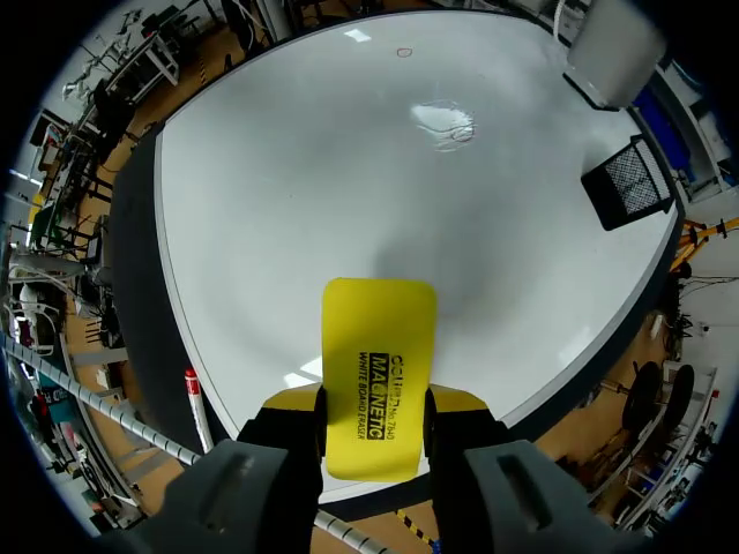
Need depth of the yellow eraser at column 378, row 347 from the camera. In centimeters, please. 9.4
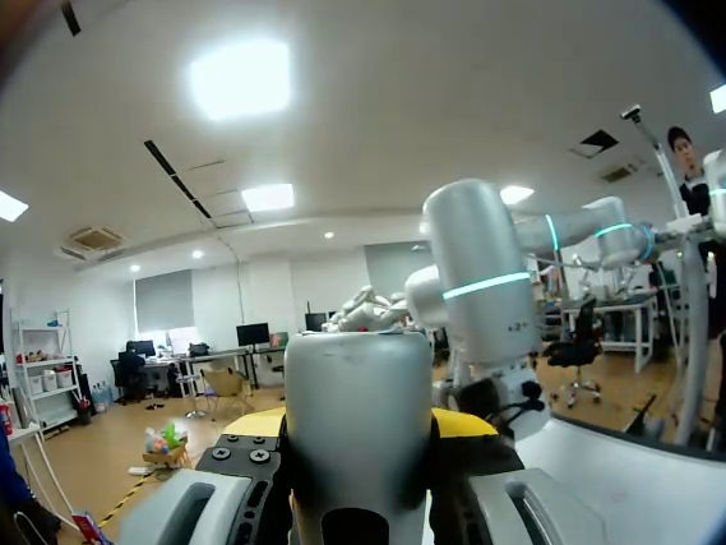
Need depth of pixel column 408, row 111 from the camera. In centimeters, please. 196.0
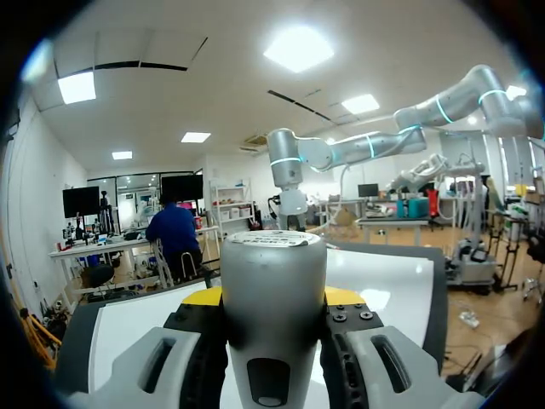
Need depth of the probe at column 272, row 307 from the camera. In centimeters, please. 6.7
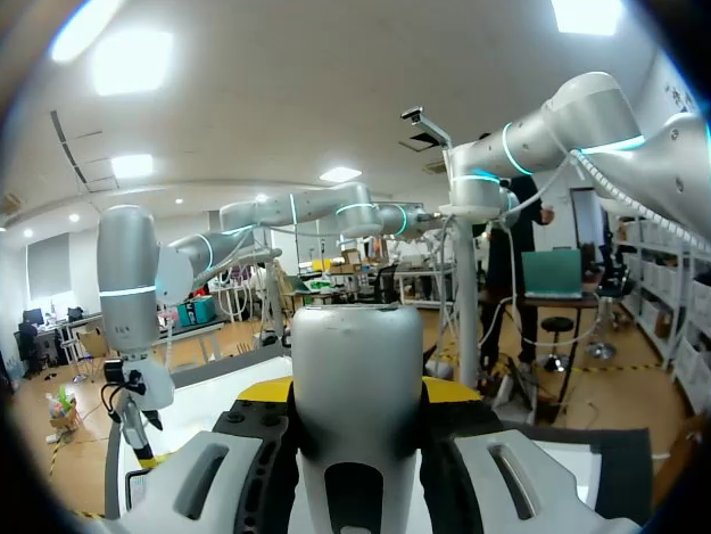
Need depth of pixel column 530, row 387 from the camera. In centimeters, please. 81.9
